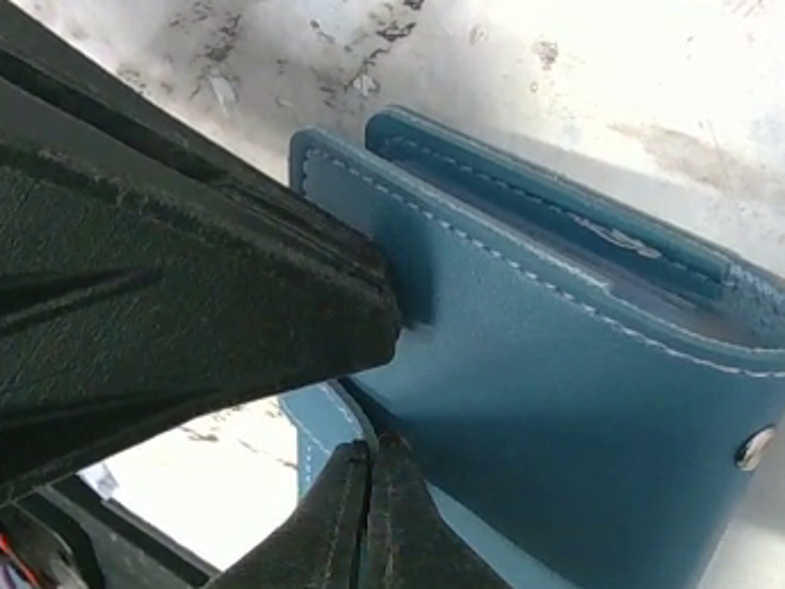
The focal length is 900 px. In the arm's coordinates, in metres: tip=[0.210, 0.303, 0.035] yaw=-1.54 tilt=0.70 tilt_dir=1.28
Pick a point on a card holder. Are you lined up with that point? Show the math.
Card holder: at (587, 384)
Spot straight below the gripper: (462, 392)
Gap right in the image ≈ 0.033 m
Gap up in the image ≈ 0.032 m
Image right, in the arm's axes = (cos(yaw), sin(yaw)) = (cos(-1.54), sin(-1.54)) = (0.031, -1.000)
Image up, in the arm's axes = (-sin(yaw), cos(yaw)) = (1.000, 0.031)
Move = gap right * image right + gap up * image up = 0.033 * (0.031, -1.000) + 0.032 * (1.000, 0.031) = (0.033, -0.032) m
Target = tip + move = (0.210, 0.303) + (0.033, -0.032) = (0.243, 0.271) m
Length of the move = sqrt(0.033^2 + (-0.032)^2) = 0.046 m
Lined up (within 0.02 m)? 0.046 >= 0.02, so no
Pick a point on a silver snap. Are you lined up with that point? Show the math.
Silver snap: at (756, 444)
Spot straight below the gripper: (462, 392)
Gap right in the image ≈ 0.054 m
Gap up in the image ≈ 0.029 m, ignoring height (the point only appears below the landing spot because of the viewpoint)
Image right, in the arm's axes = (cos(yaw), sin(yaw)) = (cos(-1.54), sin(-1.54)) = (0.031, -1.000)
Image up, in the arm's axes = (-sin(yaw), cos(yaw)) = (1.000, 0.031)
Move = gap right * image right + gap up * image up = 0.054 * (0.031, -1.000) + 0.029 * (1.000, 0.031) = (0.031, -0.053) m
Target = tip + move = (0.210, 0.303) + (0.031, -0.053) = (0.241, 0.250) m
Length of the move = sqrt(0.031^2 + (-0.053)^2) = 0.061 m
Lined up (within 0.02 m)? 0.061 >= 0.02, so no
